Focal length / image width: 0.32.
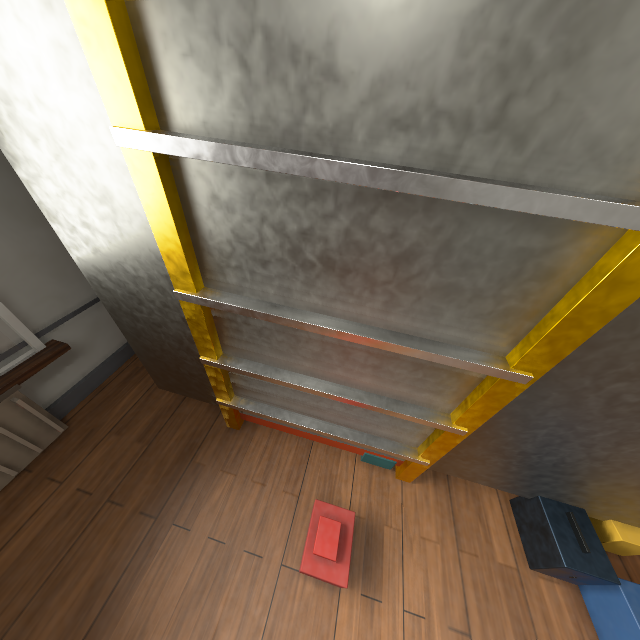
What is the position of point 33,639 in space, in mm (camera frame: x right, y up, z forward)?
(-1498, -1670, 1226)

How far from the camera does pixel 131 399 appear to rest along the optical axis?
2215 mm

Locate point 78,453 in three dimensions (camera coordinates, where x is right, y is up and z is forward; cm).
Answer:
(-191.1, -105.6, 185.5)

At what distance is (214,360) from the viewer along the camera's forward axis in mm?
1432

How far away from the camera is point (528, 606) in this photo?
1475 mm

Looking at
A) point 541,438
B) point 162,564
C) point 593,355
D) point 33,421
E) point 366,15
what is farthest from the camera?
point 33,421

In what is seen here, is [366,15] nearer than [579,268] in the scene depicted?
Yes

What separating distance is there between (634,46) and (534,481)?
2099 mm

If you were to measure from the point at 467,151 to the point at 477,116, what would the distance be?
0.069 m

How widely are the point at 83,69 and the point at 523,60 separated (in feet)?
3.829

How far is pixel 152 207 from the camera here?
86.8 cm

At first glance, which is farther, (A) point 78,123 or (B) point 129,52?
(A) point 78,123

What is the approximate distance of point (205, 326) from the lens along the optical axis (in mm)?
1249

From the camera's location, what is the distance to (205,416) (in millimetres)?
2162

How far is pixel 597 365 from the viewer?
35.57 inches

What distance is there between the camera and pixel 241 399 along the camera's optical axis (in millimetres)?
1790

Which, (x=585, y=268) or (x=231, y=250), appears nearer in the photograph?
(x=585, y=268)

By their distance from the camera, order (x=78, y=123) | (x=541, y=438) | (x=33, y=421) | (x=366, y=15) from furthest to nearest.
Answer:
(x=33, y=421) > (x=541, y=438) > (x=78, y=123) > (x=366, y=15)

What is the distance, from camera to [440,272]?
2.699ft

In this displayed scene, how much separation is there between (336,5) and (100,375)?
3050 mm

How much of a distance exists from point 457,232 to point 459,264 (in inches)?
4.42

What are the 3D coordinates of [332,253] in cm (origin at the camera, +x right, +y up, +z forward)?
(4.7, 24.8, 87.5)

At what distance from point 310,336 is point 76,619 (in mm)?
2020
